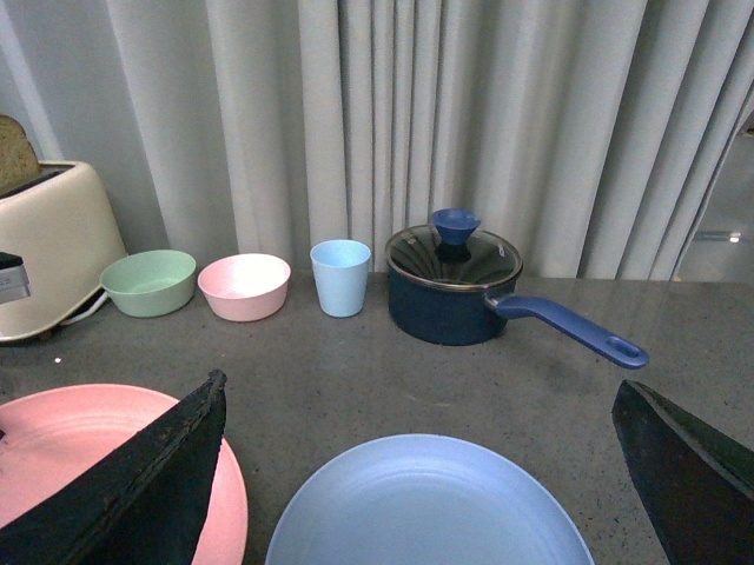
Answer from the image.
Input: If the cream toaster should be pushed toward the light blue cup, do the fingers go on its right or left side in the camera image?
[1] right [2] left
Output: [2]
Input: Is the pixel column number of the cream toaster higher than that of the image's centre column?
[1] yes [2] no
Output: [2]
